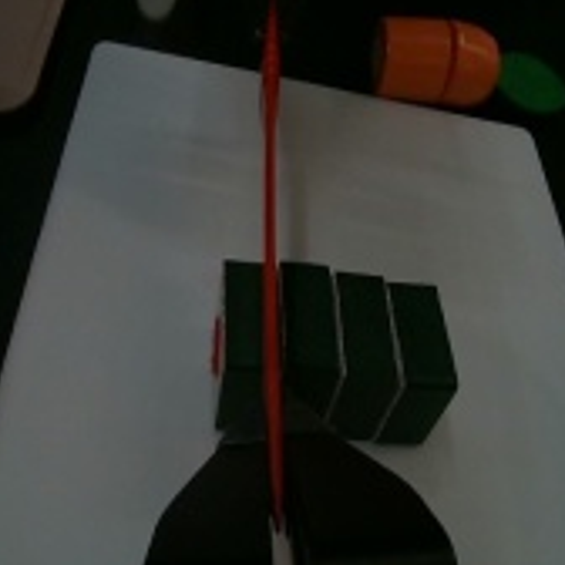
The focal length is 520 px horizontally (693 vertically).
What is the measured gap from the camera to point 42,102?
27.7 cm

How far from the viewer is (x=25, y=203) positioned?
24.3 cm

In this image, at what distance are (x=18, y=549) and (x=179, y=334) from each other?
88mm

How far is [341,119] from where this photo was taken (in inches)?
12.44

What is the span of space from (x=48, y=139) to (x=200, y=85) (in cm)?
8.7

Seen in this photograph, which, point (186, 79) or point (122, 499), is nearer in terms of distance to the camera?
point (122, 499)

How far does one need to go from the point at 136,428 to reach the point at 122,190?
0.101 m

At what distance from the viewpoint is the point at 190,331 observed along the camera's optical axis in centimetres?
22.3

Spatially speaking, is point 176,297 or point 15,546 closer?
point 15,546

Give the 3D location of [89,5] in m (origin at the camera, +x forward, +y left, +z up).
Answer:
(0.324, 0.119, 0.128)

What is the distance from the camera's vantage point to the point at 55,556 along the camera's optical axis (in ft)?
0.550

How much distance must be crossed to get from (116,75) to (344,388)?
197 millimetres

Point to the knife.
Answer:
(274, 206)

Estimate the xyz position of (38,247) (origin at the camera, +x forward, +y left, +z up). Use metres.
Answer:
(0.229, 0.110, 0.012)

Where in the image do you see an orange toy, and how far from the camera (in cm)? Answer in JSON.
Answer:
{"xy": [445, 55], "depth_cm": 32.5}

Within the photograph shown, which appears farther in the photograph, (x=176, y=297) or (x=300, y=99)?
(x=300, y=99)

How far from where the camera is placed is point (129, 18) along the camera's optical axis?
32.5 centimetres

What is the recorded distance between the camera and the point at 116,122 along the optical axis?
278 mm

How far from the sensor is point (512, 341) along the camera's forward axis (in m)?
0.258

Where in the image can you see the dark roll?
[334, 354]
